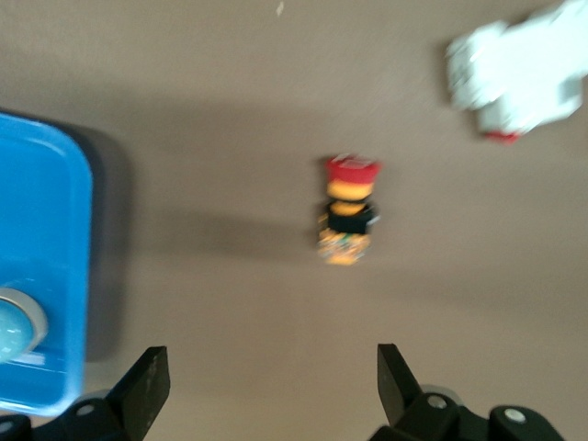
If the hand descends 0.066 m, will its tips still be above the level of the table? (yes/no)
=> yes
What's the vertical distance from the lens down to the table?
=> about 0.277 m
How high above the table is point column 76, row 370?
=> about 0.032 m
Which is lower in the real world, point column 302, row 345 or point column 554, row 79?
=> point column 302, row 345
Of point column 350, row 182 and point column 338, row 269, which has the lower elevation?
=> point column 338, row 269
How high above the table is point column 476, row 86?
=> about 0.034 m
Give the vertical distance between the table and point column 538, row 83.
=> about 0.034 m
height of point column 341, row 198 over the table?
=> about 0.027 m
